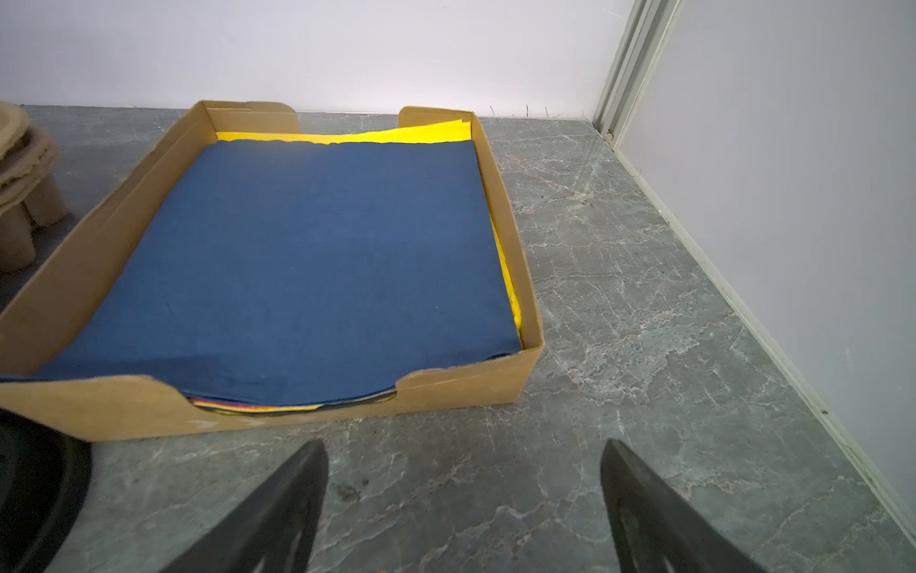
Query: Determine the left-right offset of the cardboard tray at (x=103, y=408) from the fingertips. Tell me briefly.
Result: About 0.136 m left, I think.
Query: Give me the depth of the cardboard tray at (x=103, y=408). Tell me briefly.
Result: Somewhere near 0.123 m.
